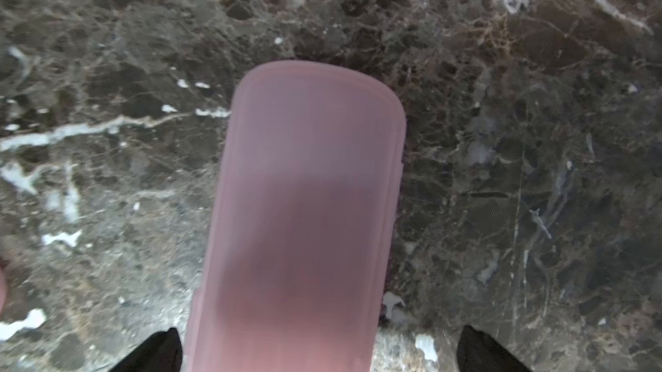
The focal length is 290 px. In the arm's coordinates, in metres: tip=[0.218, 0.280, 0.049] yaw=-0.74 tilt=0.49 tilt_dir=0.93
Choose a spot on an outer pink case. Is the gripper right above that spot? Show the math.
Outer pink case: at (286, 300)
Spot straight below the gripper: (322, 294)
Offset right in the image ≈ -0.016 m
Offset up in the image ≈ -0.003 m
Image right, in the arm's axes = (cos(yaw), sin(yaw)) = (cos(-0.74), sin(-0.74)) = (0.738, -0.674)
Image up, in the arm's axes = (-sin(yaw), cos(yaw)) = (0.674, 0.738)
Move = offset right · image right + offset up · image up = -0.016 · (0.738, -0.674) + (-0.003) · (0.674, 0.738) = (-0.014, 0.009) m
Target = tip + move = (0.218, 0.280) + (-0.014, 0.009) = (0.204, 0.289) m
Length of the move = √((-0.014)² + 0.009²) = 0.017 m
Lined up (within 0.02 m)? 0.017 < 0.02, so yes
